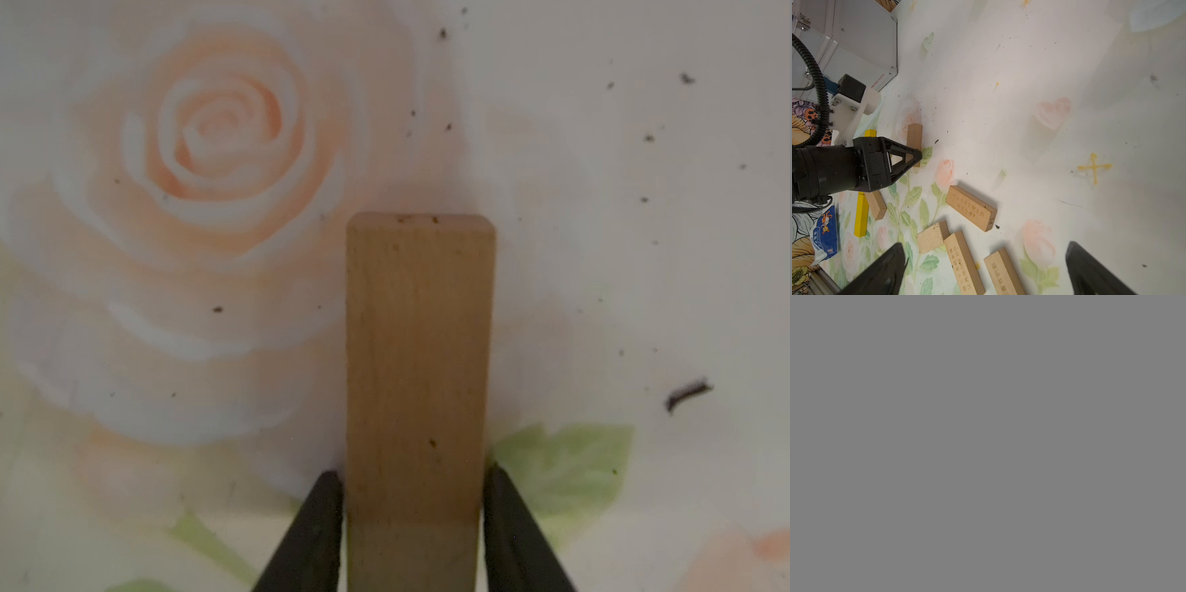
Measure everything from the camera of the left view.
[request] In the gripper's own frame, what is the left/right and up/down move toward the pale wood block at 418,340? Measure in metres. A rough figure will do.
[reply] right by 0.00 meters / up by 0.04 meters
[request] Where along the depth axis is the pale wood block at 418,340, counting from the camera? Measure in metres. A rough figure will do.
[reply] 0.08 meters
